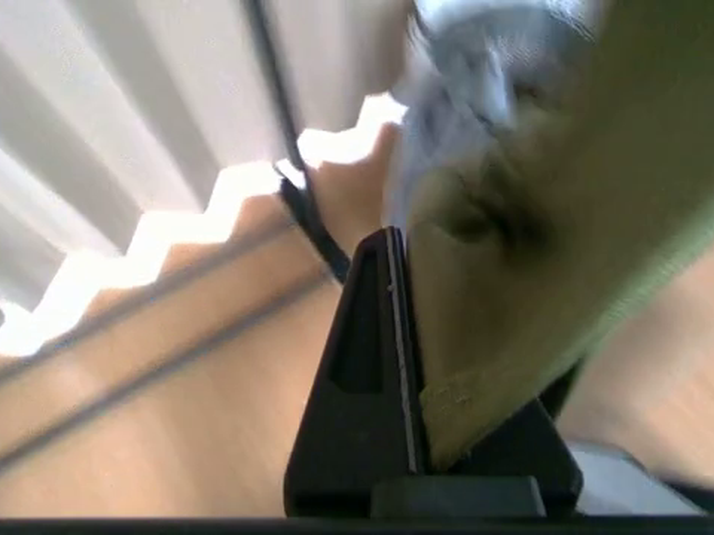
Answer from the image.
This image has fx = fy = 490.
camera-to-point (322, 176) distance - 107.4 cm
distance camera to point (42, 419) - 85.4 cm
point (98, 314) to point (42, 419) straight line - 20.5 cm
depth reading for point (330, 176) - 107.0 cm
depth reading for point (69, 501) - 78.6 cm
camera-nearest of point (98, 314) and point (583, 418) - Point (583, 418)
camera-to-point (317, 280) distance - 94.4 cm
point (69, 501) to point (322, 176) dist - 75.3 cm
